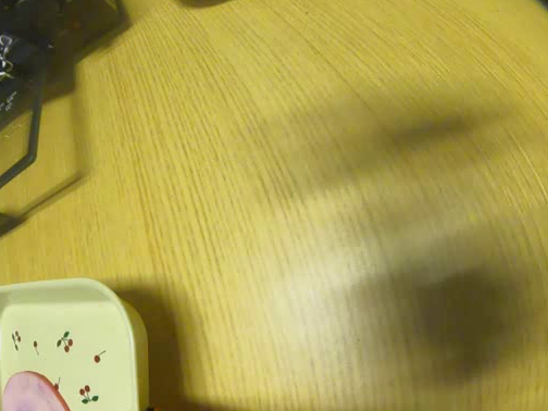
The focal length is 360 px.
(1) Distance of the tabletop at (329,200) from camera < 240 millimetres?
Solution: yes
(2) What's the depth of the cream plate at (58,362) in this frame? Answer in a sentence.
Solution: The picture puts the cream plate at (58,362) at a depth of 143 millimetres.
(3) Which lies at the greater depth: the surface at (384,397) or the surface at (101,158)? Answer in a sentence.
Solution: In terms of distance to the camera, between the surface at (384,397) and the surface at (101,158) the larger belongs to the surface at (101,158).
